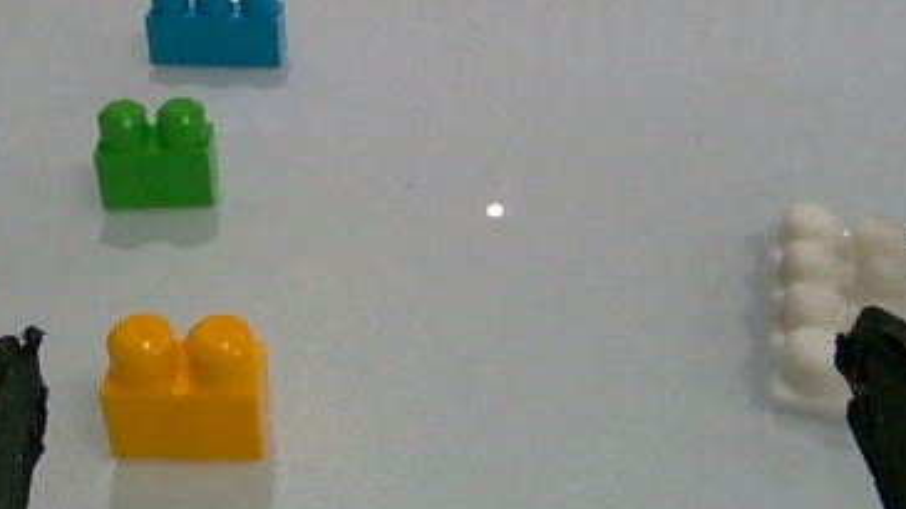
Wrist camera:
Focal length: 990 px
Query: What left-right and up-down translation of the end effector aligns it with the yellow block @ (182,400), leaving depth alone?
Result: left by 2.6 inches, down by 8.8 inches
